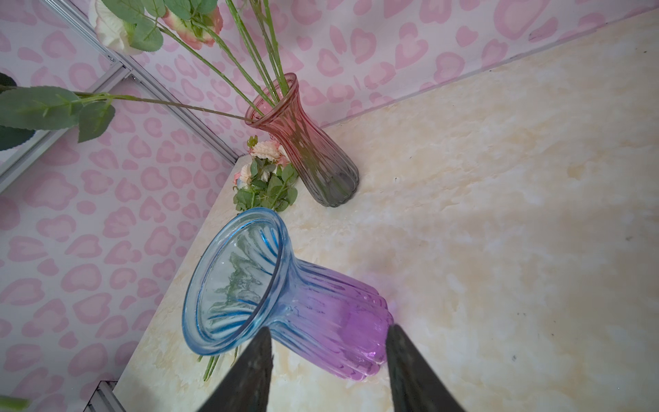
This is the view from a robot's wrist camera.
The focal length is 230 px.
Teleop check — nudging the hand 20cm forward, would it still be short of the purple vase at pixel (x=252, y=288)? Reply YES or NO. NO.
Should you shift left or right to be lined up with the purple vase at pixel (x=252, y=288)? Left.
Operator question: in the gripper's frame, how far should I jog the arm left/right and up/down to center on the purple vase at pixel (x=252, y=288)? 6.3cm to the left and 6.3cm down.
